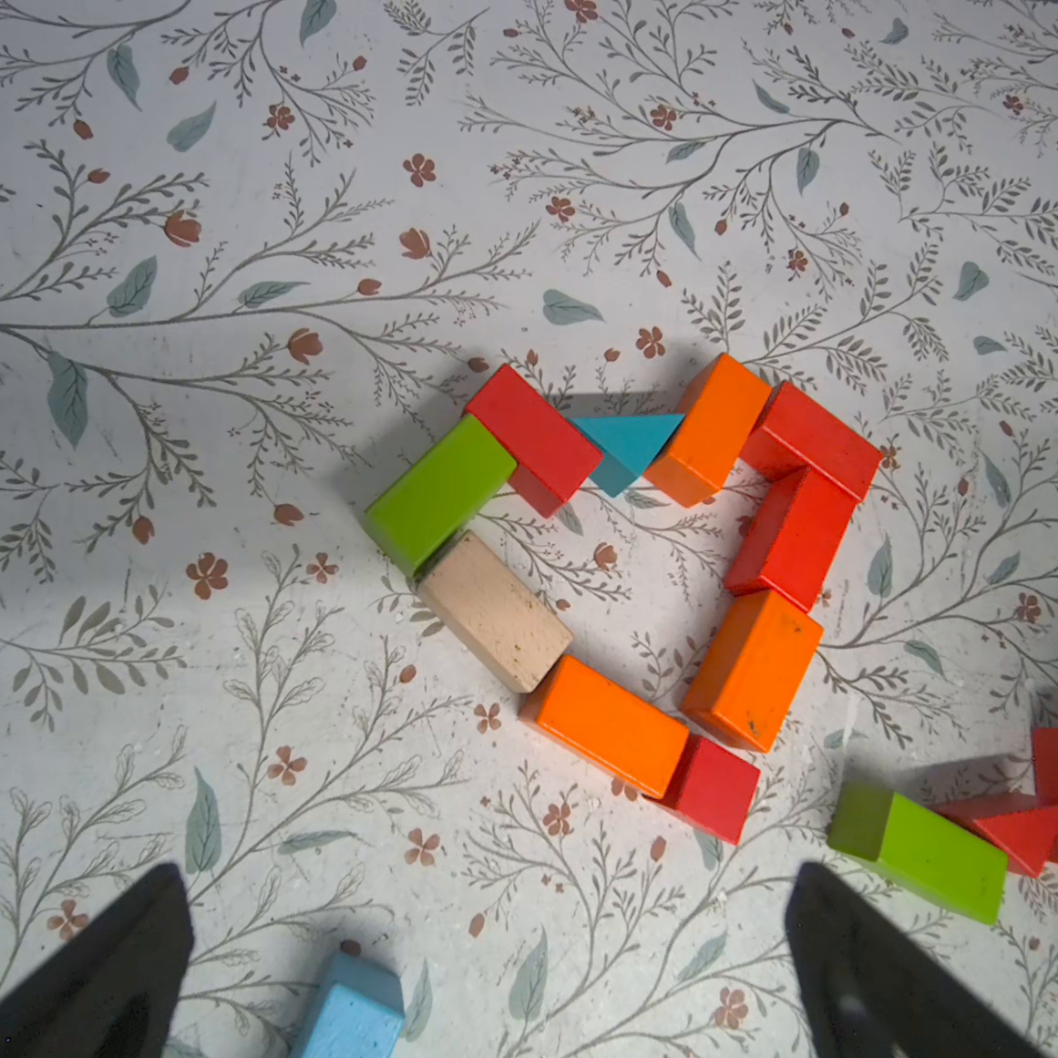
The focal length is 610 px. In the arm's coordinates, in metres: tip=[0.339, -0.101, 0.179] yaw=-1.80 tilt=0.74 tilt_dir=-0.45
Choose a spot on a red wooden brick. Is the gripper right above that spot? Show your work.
Red wooden brick: at (555, 457)
Spot straight below the gripper: (407, 782)
Gap right in the picture: about 0.056 m
Gap up in the picture: about 0.124 m
Picture right, in the arm's axes = (cos(yaw), sin(yaw)) = (cos(-1.80), sin(-1.80)) = (-0.227, -0.974)
Picture up, in the arm's axes = (-sin(yaw), cos(yaw)) = (0.974, -0.227)
Move = gap right * picture right + gap up * picture up = 0.056 * (-0.227, -0.974) + 0.124 * (0.974, -0.227) = (0.108, -0.083) m
Goal = tip + move = (0.339, -0.101) + (0.108, -0.083) = (0.447, -0.184) m
Length of the move = sqrt(0.108^2 + (-0.083)^2) = 0.136 m
Lined up (within 0.02 m)? 0.136 >= 0.02, so no
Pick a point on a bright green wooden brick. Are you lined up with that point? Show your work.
Bright green wooden brick: at (434, 498)
Spot straight below the gripper: (407, 782)
Gap right in the picture: about 0.005 m
Gap up in the picture: about 0.103 m
Picture right, in the arm's axes = (cos(yaw), sin(yaw)) = (cos(-1.80), sin(-1.80)) = (-0.227, -0.974)
Picture up, in the arm's axes = (-sin(yaw), cos(yaw)) = (0.974, -0.227)
Move = gap right * picture right + gap up * picture up = 0.005 * (-0.227, -0.974) + 0.103 * (0.974, -0.227) = (0.099, -0.028) m
Goal = tip + move = (0.339, -0.101) + (0.099, -0.028) = (0.438, -0.129) m
Length of the move = sqrt(0.099^2 + (-0.028)^2) = 0.103 m
Lined up (within 0.02 m)? 0.103 >= 0.02, so no
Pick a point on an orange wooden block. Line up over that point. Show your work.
Orange wooden block: at (768, 635)
Spot straight below the gripper: (407, 782)
Gap right in the picture: about 0.150 m
Gap up in the picture: about 0.056 m
Picture right, in the arm's axes = (cos(yaw), sin(yaw)) = (cos(-1.80), sin(-1.80)) = (-0.227, -0.974)
Picture up, in the arm's axes = (-sin(yaw), cos(yaw)) = (0.974, -0.227)
Move = gap right * picture right + gap up * picture up = 0.150 * (-0.227, -0.974) + 0.056 * (0.974, -0.227) = (0.020, -0.159) m
Goal = tip + move = (0.339, -0.101) + (0.020, -0.159) = (0.359, -0.260) m
Length of the move = sqrt(0.020^2 + (-0.159)^2) = 0.160 m
Lined up already (within 0.02 m)? 0.160 >= 0.02, so no
